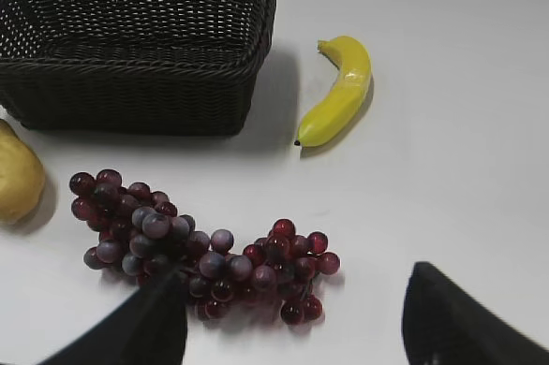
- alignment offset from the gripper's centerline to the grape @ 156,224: 9.6cm to the left / 7.2cm down
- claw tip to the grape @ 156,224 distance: 22.7cm
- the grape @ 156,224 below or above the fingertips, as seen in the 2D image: above
